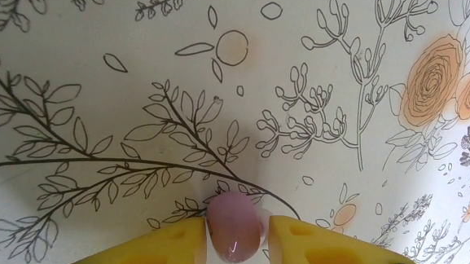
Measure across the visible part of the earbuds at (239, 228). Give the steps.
Actual span ≈ 2.0 cm
Edge pixels: (231, 190), (247, 259)
Span in the image = √((247 - 231)² + (259 - 190)²) = 71 px
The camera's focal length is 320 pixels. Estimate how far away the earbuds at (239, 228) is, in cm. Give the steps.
Depth = focal length × actual span / span in the image = 320 × 2.0 / 71 = 9.0 cm
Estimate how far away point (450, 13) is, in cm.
11.8
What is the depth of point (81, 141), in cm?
6.9
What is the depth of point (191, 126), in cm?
8.1
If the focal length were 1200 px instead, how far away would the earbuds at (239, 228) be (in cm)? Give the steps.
Depth = focal length × actual span / span in the image = 1200 × 2.0 / 71 = 33.8 cm
